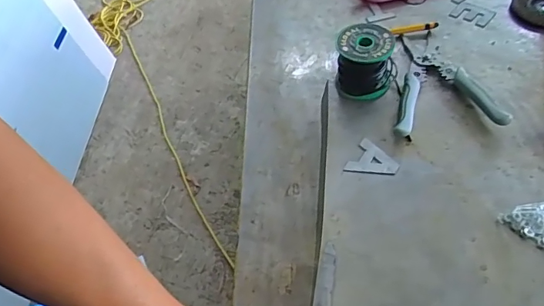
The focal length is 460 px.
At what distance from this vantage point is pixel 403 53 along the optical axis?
0.633 m

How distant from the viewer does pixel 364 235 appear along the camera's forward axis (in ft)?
1.535

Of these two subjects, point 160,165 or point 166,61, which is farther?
point 166,61

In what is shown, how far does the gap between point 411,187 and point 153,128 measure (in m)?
1.311

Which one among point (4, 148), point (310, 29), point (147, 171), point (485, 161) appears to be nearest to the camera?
point (4, 148)

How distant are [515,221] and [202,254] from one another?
3.287 feet

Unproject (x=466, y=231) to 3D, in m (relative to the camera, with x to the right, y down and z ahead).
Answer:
(0.196, 0.079, 0.458)

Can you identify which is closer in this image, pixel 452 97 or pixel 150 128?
pixel 452 97

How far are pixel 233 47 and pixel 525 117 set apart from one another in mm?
1506

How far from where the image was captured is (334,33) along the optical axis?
2.205 ft

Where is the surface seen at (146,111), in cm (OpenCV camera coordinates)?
(-47.3, -15.6, 173.6)

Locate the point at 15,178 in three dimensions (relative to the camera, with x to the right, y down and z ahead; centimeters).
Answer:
(-17.1, 1.7, 30.7)

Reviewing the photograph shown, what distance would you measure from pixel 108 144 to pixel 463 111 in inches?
53.41

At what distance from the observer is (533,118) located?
1.772ft

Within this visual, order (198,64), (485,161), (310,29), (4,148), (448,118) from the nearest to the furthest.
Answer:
(4,148)
(485,161)
(448,118)
(310,29)
(198,64)

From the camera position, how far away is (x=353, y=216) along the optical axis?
482 mm

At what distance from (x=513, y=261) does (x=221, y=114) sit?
1316mm

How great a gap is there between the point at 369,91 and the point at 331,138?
0.084 m

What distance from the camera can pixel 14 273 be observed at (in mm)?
321

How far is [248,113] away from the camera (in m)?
0.593

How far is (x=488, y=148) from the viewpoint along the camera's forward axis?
20.57 inches

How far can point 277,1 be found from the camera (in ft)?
2.429

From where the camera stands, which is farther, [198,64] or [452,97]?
[198,64]
